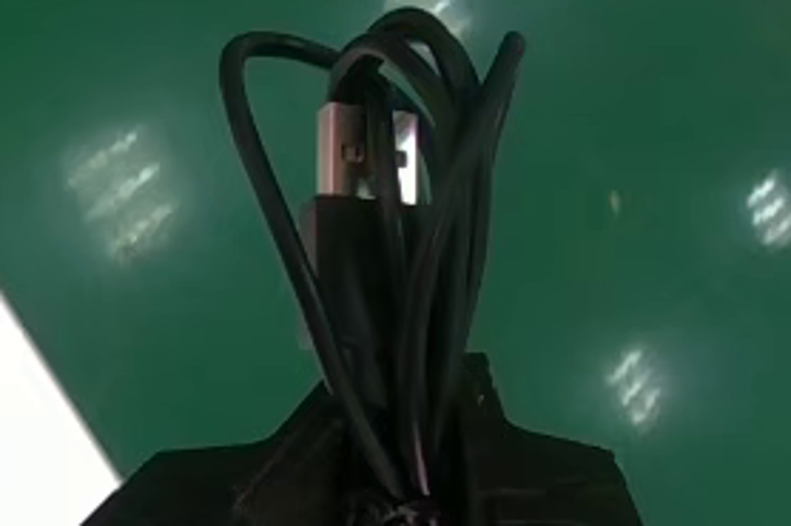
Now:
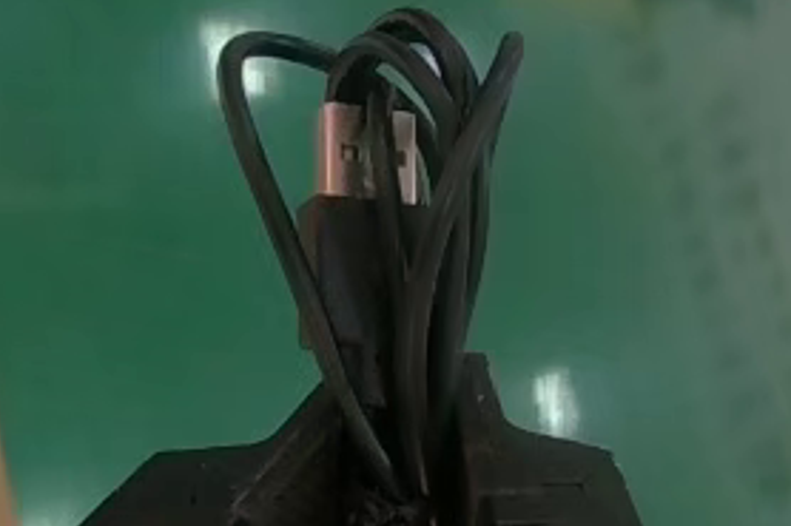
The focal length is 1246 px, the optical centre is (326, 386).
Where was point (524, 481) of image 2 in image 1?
on the gripper
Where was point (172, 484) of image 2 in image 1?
on the gripper
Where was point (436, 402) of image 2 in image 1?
on the gripper
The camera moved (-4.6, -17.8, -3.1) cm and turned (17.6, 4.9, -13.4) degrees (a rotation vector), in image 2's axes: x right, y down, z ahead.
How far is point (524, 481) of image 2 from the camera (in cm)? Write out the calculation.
In image 1: it moves with the camera, so can't triangulate
Depth ~ 12.6 cm
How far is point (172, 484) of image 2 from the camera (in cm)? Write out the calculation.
In image 1: it moves with the camera, so can't triangulate
Depth ~ 12.6 cm
